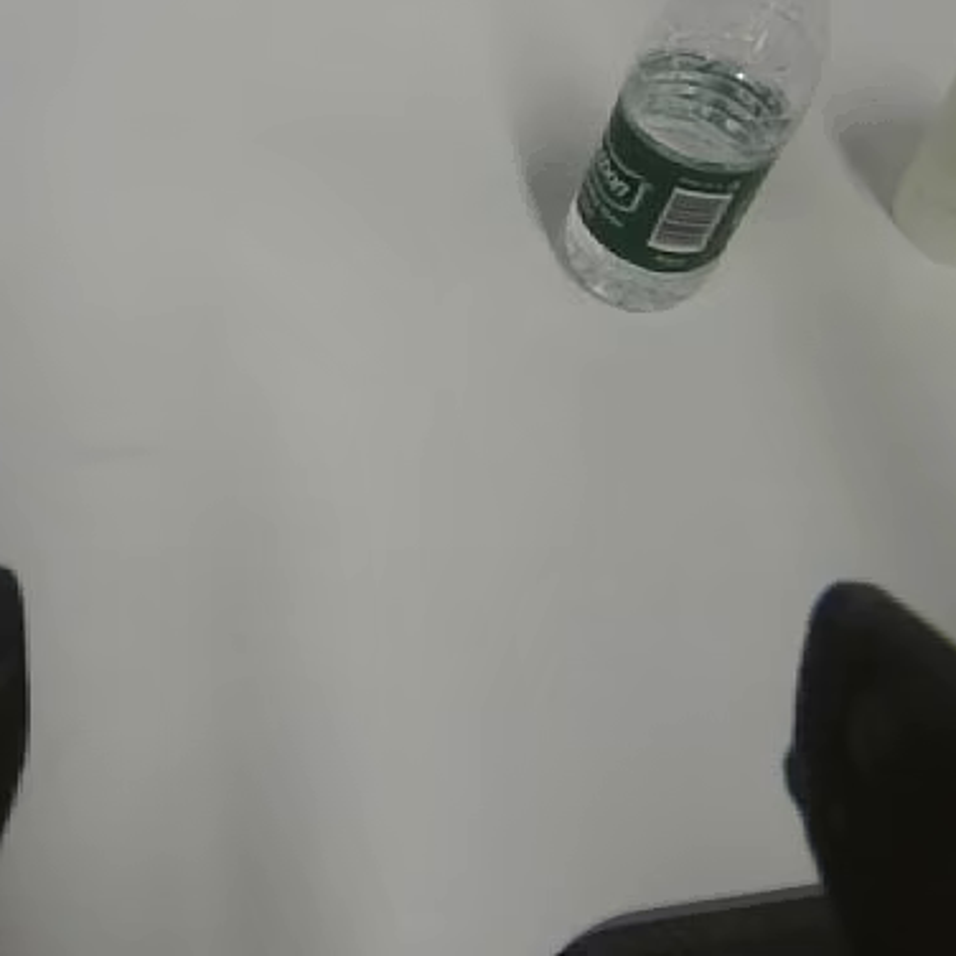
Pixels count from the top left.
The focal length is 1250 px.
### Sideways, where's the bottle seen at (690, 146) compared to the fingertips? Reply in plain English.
The sideways correction needed to align the end effector with the bottle seen at (690, 146) is 0.087 m right.

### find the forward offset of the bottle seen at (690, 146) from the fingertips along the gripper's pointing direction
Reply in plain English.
Along the tool axis, the bottle seen at (690, 146) sits beyond the tool tip by 0.289 m.

